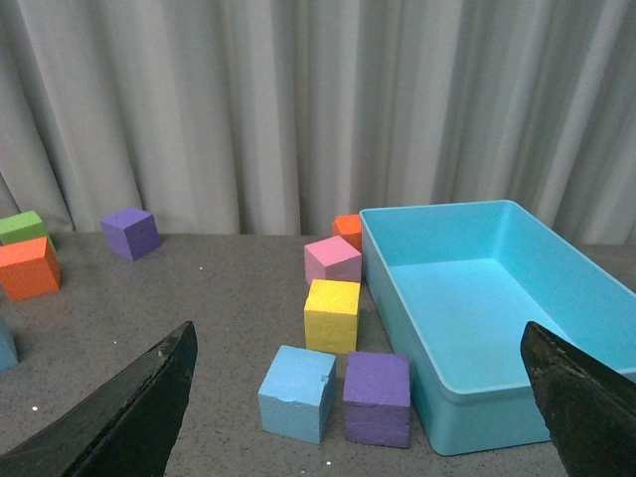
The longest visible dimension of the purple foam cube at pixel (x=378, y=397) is 8.2 centimeters.
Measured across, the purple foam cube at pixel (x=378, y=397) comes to 5.8 centimeters.
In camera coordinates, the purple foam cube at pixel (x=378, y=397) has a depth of 34.3 centimeters.
